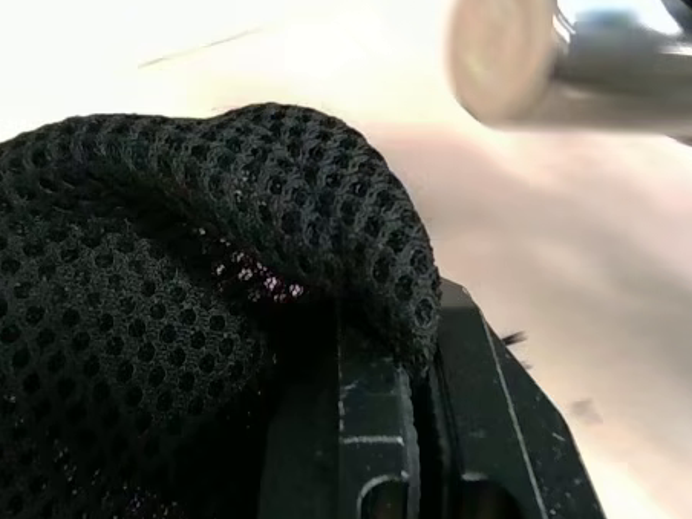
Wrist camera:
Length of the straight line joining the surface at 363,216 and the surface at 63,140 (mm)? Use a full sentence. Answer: The surface at 63,140 lies at a distance from the surface at 363,216 of about 40 mm.
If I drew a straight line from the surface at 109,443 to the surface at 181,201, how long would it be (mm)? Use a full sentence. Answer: A straight line from the surface at 109,443 to the surface at 181,201 would be 32 mm long.
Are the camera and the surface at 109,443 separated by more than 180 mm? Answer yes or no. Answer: No.
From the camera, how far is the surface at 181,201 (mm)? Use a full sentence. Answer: Measured from the camera, the surface at 181,201 is 74 mm away.
